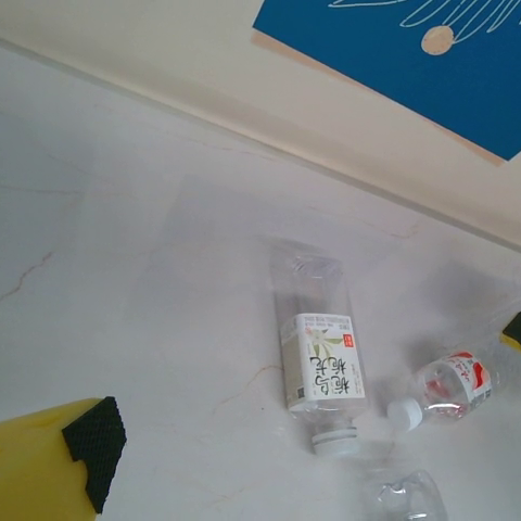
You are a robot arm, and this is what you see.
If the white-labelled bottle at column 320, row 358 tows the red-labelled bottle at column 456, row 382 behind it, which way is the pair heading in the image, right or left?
left
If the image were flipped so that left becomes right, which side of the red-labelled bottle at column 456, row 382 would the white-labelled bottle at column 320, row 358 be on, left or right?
right
